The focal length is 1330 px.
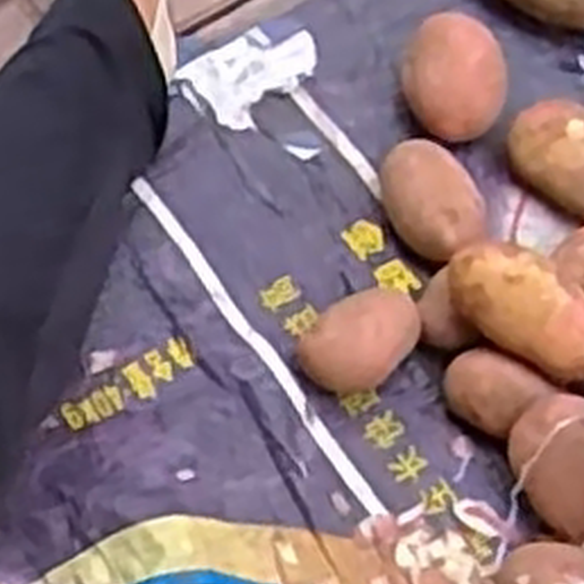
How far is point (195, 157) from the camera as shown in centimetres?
95.4

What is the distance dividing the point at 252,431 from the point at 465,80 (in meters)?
0.293

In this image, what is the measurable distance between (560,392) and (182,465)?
9.40 inches

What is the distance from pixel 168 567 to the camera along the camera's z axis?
0.798 m

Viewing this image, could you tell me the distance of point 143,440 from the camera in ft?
2.773

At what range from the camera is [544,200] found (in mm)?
942

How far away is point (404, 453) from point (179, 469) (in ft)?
0.486

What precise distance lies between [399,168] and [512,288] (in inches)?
5.47

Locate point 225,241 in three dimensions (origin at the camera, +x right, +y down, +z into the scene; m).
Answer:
(-0.047, -0.035, 0.924)

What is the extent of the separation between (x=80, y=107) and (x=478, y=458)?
13.33 inches

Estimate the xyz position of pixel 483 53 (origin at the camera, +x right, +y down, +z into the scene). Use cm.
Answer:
(13.4, -16.9, 95.5)

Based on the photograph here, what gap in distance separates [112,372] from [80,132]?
0.163m

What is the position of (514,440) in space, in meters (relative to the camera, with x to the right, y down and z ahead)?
(0.136, 0.091, 0.824)

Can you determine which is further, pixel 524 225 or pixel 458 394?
pixel 524 225

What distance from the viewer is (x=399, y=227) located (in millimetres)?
912

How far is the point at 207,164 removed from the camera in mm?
952

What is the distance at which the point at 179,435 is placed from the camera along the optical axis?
847 millimetres

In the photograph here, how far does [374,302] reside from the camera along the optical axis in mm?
862

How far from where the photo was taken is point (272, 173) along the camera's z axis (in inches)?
37.46

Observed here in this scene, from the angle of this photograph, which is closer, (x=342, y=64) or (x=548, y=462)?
(x=548, y=462)

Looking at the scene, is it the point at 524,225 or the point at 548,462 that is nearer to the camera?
the point at 548,462
